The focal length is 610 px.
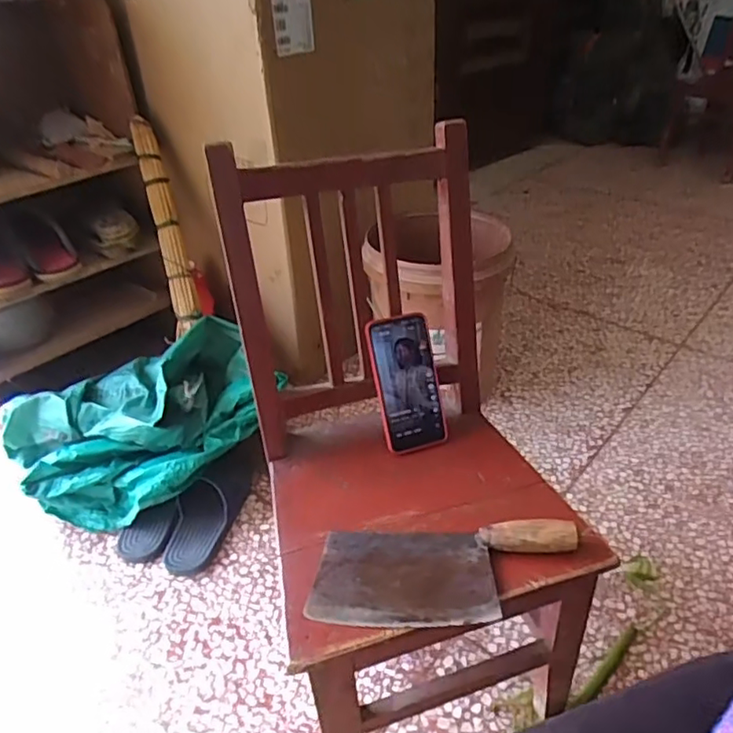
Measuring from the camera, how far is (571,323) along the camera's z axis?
161.0 cm

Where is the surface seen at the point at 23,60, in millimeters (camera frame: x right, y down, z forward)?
(-564, -505, 1059)

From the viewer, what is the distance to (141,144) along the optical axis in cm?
118.1

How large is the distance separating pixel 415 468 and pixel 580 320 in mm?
1089

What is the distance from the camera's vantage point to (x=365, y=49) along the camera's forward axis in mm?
1097

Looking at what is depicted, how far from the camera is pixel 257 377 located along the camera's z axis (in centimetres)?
71.4

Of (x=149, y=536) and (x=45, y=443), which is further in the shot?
(x=45, y=443)

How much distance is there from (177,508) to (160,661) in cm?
25.4

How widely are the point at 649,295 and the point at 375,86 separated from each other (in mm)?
1038

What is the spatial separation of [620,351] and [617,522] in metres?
0.577

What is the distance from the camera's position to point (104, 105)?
3.895 ft

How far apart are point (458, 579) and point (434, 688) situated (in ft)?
0.520

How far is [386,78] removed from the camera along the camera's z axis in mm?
1149

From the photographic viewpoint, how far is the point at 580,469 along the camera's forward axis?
1158 mm

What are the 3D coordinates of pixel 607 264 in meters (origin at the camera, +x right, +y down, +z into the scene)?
(0.776, -0.327, 1.906)

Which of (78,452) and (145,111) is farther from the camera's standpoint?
(145,111)

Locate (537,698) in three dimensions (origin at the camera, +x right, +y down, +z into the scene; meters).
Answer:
(0.222, 0.428, 0.755)

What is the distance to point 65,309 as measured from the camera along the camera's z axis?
1274 mm

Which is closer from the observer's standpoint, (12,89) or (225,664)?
(225,664)

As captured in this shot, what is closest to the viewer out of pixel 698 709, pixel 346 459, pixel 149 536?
pixel 698 709

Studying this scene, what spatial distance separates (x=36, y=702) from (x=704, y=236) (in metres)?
2.211

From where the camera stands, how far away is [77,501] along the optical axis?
1047 mm

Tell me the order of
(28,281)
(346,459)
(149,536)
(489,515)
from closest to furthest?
(489,515) < (346,459) < (149,536) < (28,281)
